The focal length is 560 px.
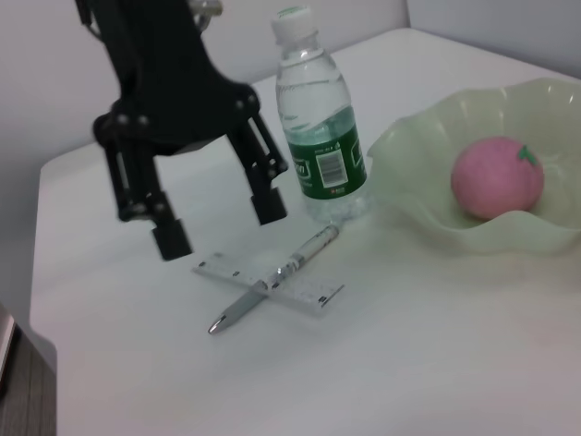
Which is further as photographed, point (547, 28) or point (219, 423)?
point (547, 28)

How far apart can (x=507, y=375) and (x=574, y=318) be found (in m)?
0.060

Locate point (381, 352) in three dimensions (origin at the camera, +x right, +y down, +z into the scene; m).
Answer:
(0.057, 0.085, 0.354)

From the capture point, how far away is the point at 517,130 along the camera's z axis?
0.490 metres

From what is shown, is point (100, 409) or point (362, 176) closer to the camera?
point (100, 409)

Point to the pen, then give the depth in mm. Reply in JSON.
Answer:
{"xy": [274, 278], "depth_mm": 430}

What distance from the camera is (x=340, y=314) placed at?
0.392 m

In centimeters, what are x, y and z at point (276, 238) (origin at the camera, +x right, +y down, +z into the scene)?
(-1.2, 1.8, 49.1)

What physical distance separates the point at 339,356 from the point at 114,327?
0.626 feet

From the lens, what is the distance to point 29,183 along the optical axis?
0.810m

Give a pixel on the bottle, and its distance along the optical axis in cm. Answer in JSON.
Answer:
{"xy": [320, 135], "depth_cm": 43.7}

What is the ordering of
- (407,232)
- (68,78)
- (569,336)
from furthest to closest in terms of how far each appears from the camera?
(68,78)
(407,232)
(569,336)

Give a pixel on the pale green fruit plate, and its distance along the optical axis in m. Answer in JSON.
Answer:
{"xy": [430, 145], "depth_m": 0.497}

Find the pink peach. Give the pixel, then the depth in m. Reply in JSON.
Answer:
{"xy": [495, 177], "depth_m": 0.399}

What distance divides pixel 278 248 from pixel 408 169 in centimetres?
13.1

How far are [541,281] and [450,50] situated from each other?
0.477 metres

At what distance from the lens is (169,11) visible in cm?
27.5

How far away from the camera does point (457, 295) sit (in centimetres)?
37.8

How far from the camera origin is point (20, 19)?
721mm

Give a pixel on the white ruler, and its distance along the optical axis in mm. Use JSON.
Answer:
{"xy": [310, 294], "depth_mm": 413}

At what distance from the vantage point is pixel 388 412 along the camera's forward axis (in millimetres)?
317

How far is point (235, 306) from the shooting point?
1.368ft
